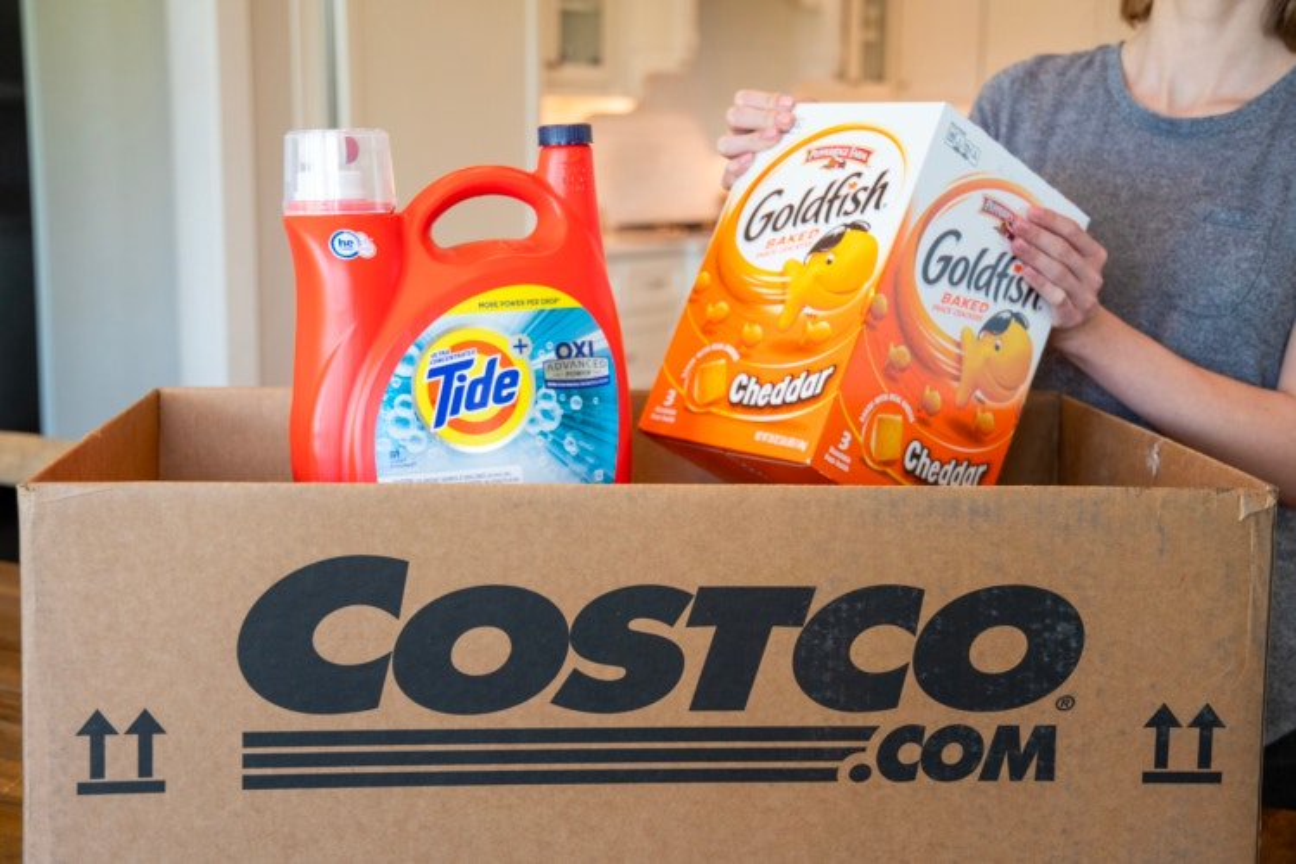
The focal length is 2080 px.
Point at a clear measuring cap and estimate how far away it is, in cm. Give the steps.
Location: (337, 171)
Edge pixels: (284, 168), (393, 175)
Span in the image = √((393 − 284)² + (175 − 168)²) = 109 px
Real span ≈ 7.3 cm
Depth = focal length × real span / span in the image = 2080 × 7.3 / 109 = 139.3 cm
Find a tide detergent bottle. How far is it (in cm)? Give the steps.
Location: (450, 322)
Edge pixels: (287, 166), (626, 481)
Span in the image = √((626 − 287)² + (481 − 166)²) = 463 px
Real span ≈ 31.3 cm
Depth = focal length × real span / span in the image = 2080 × 31.3 / 463 = 140.6 cm
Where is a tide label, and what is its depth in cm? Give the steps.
Location: (503, 394)
Edge pixels: (377, 429), (614, 365)
Span in the image = √((614 − 377)² + (429 − 365)²) = 245 px
Real span ≈ 16.6 cm
Depth = focal length × real span / span in the image = 2080 × 16.6 / 245 = 140.9 cm
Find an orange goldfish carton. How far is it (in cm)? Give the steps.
Location: (861, 306)
Edge pixels: (736, 465), (992, 140)
Span in the image = √((992 − 736)² + (465 − 140)²) = 414 px
Real span ≈ 30.0 cm
Depth = focal length × real span / span in the image = 2080 × 30.0 / 414 = 150.7 cm
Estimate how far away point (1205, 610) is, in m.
1.289
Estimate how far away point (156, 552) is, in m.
1.250
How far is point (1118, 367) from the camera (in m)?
1.709
